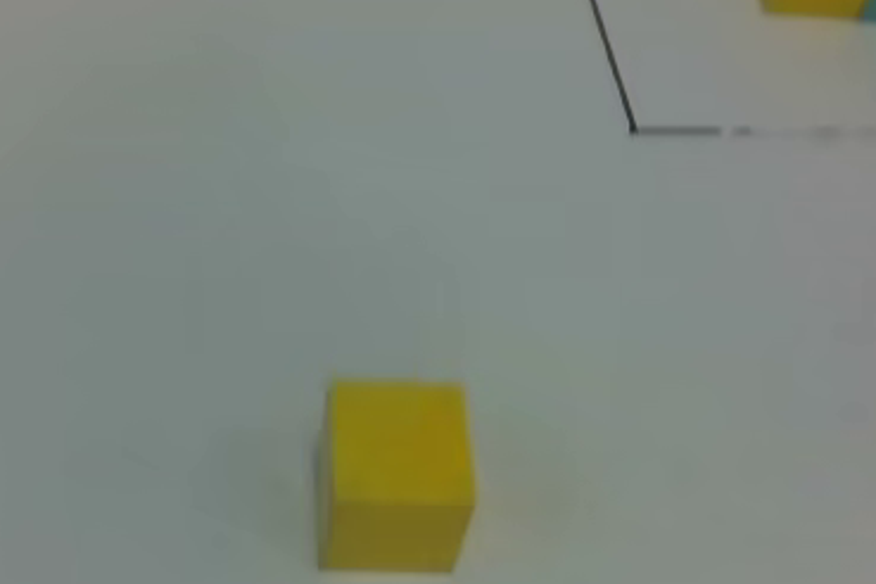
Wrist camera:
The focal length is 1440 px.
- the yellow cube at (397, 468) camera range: 37.5 centimetres
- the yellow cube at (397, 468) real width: 4.0 centimetres
